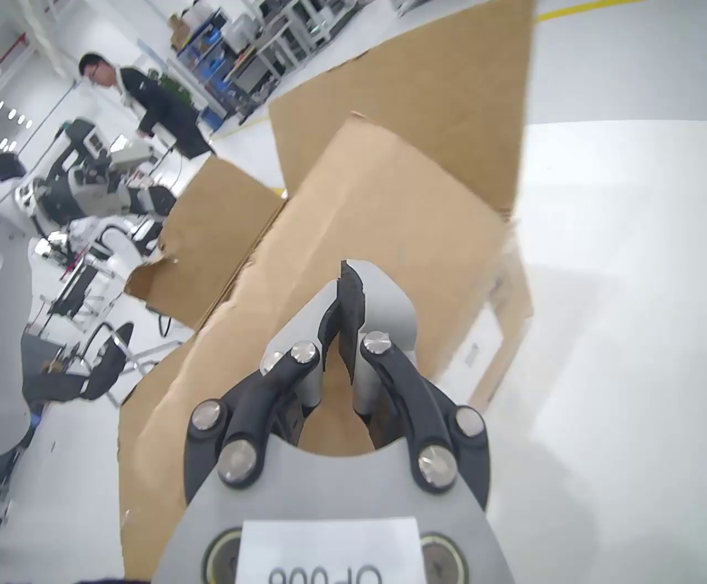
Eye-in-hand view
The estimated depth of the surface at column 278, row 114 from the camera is 30.9 cm.
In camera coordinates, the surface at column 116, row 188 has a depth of 33.7 cm.
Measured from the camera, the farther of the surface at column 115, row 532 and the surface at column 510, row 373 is the surface at column 115, row 532.
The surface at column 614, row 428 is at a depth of 19.5 cm.
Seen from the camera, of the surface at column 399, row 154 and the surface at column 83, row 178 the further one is the surface at column 83, row 178.
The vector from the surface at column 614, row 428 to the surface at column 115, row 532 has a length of 253.1 cm.
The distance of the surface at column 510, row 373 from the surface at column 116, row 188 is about 52.3 cm.
